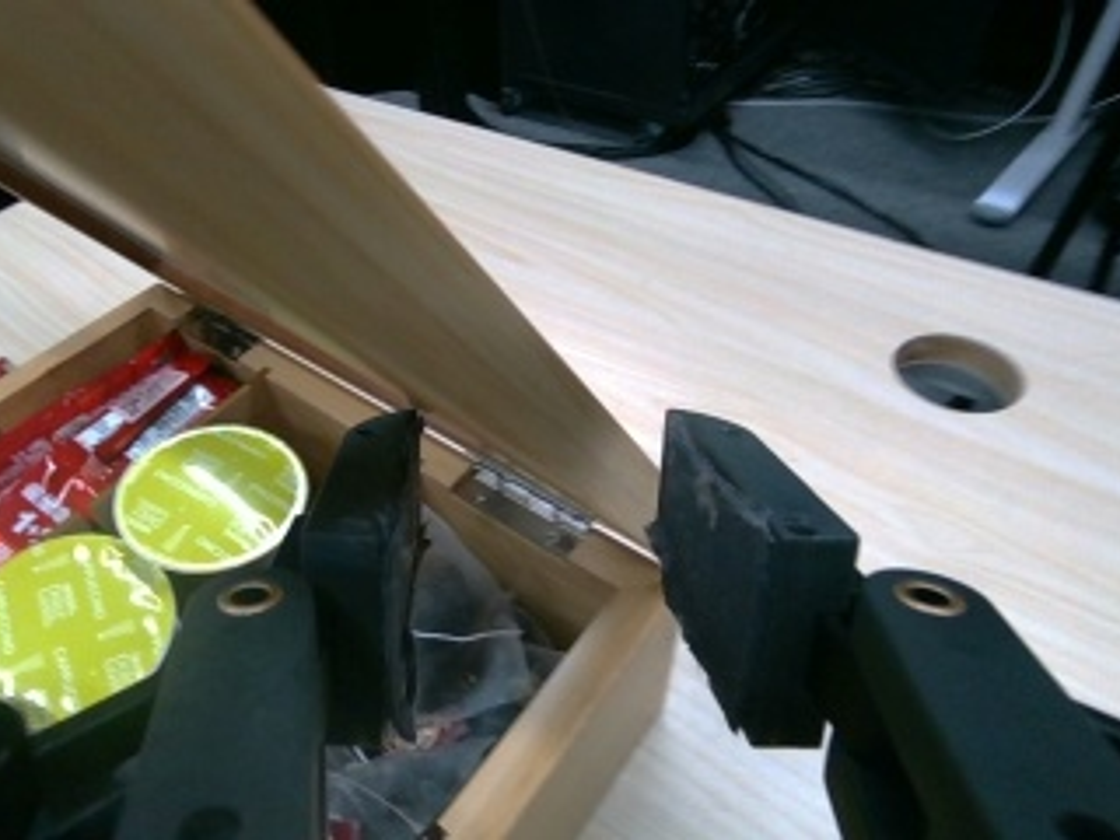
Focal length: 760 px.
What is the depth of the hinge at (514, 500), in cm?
21.7
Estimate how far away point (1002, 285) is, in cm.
36.2
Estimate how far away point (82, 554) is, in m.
0.207
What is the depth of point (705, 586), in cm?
8.6
